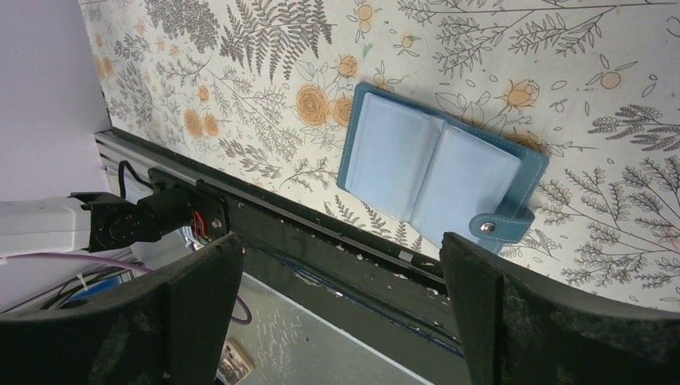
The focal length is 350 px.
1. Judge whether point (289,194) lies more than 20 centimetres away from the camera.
Yes
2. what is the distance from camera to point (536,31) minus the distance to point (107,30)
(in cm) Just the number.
-29.7
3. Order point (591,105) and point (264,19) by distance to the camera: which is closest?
point (591,105)
